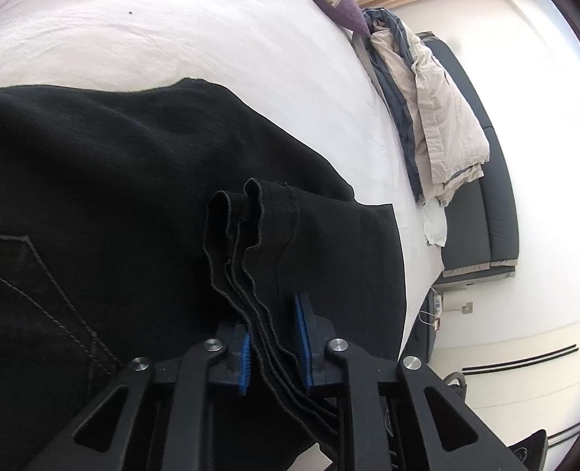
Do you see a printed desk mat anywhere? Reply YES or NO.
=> NO
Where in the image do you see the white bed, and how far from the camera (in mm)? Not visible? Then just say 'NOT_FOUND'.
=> (204, 42), 125 mm
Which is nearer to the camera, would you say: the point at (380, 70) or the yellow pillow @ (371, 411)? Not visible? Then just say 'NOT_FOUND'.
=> NOT_FOUND
